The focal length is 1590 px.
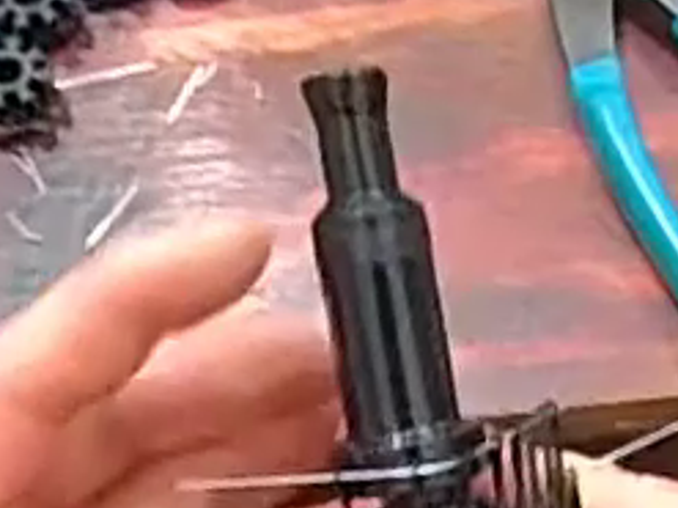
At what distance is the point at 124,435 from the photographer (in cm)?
27.7

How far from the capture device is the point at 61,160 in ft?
1.24

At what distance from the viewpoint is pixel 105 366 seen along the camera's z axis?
25.5cm

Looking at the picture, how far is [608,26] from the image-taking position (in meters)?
0.37

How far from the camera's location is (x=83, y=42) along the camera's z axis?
0.39m

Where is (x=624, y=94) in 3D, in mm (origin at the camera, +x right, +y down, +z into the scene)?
(64, -36, 354)

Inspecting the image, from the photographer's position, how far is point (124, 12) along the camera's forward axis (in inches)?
15.61

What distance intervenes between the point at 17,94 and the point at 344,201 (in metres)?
0.15

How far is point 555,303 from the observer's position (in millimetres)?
337

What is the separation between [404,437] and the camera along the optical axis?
25.0 cm

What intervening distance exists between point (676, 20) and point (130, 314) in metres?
0.16

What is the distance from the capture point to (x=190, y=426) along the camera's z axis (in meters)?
0.28

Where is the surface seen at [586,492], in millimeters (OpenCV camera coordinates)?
(42, 41, 267)

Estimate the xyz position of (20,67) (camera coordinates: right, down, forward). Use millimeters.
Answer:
(-70, -42, 384)
